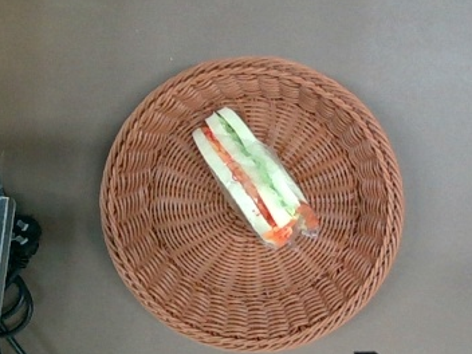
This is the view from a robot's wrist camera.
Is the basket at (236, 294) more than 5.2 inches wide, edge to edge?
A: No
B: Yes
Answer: B
